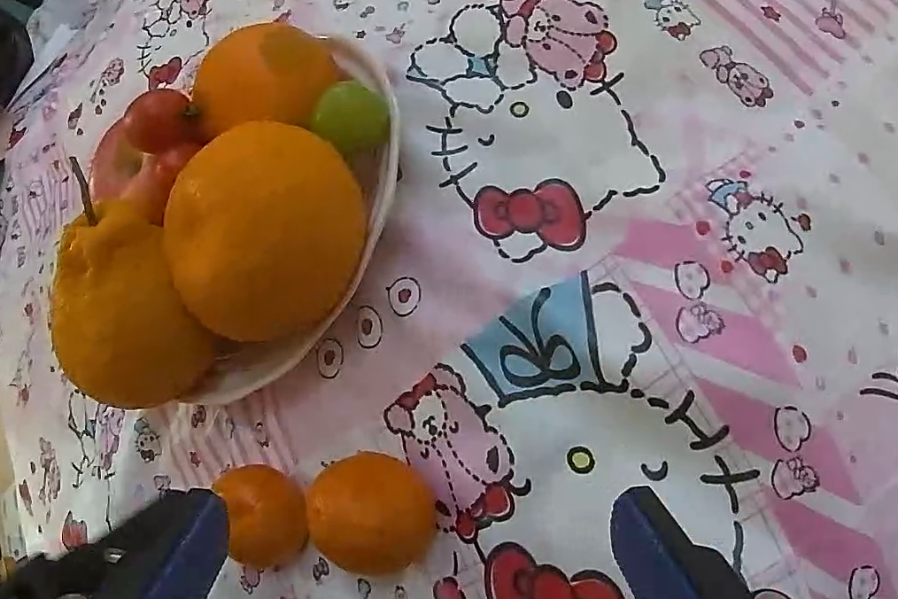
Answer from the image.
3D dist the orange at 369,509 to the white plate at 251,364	9.1 cm
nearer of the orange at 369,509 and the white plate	the orange
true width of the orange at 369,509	4.3 cm
